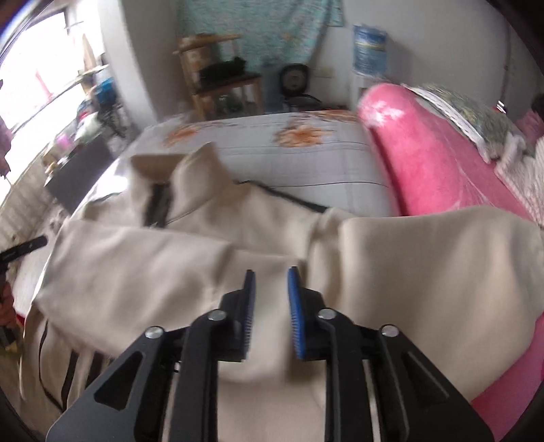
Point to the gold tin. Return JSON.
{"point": null}
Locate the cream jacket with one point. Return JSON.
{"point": [143, 265]}
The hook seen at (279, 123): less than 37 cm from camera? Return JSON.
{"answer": null}
